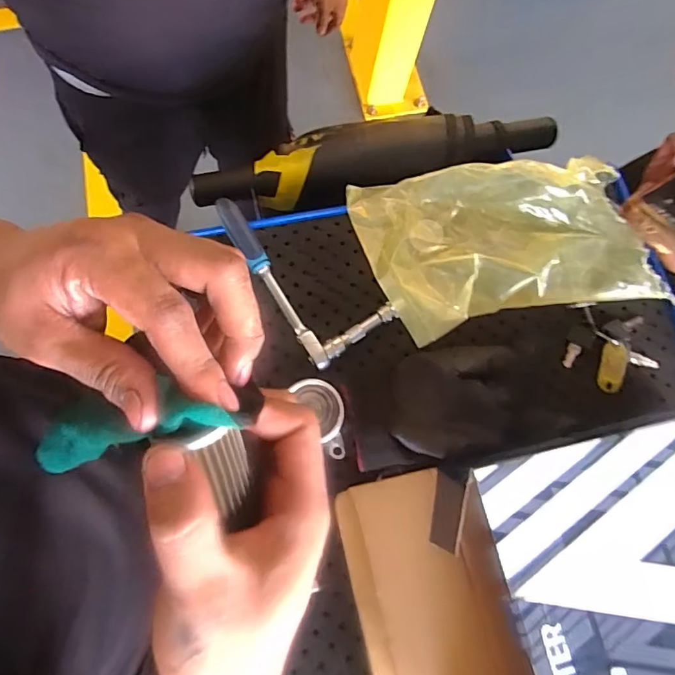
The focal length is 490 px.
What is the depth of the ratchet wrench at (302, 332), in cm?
47.6
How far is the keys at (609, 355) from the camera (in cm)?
45.6
